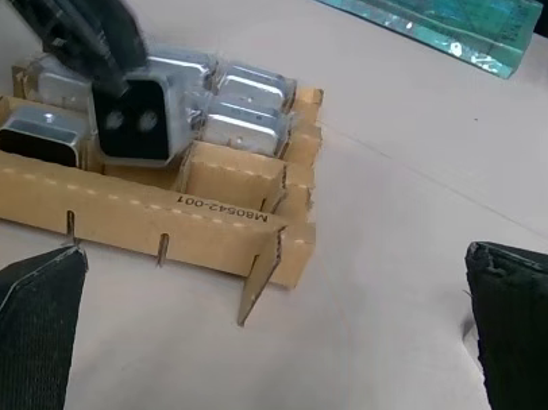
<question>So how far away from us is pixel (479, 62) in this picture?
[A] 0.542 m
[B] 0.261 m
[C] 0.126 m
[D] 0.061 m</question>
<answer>A</answer>
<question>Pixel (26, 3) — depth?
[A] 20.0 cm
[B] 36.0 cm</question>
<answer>A</answer>
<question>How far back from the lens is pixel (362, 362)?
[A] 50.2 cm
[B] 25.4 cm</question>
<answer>B</answer>
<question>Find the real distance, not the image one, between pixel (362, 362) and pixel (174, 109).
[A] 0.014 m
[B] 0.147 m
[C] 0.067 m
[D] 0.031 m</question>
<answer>B</answer>
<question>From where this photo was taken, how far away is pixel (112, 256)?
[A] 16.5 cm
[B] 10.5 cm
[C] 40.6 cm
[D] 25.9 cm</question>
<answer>D</answer>
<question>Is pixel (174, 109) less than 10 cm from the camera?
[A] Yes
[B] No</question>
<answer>B</answer>
